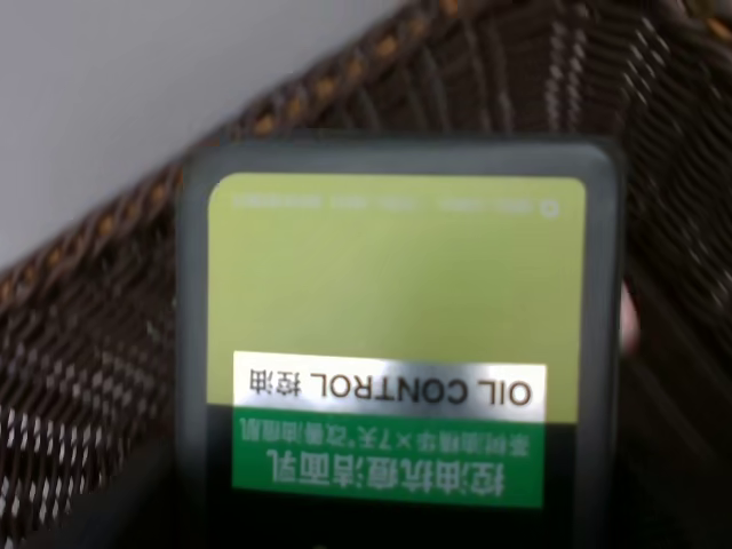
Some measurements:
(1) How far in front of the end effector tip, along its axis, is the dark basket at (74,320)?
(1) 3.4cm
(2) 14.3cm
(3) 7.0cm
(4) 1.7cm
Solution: (2) 14.3cm
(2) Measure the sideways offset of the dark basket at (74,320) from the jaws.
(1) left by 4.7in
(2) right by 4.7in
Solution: (1) left by 4.7in
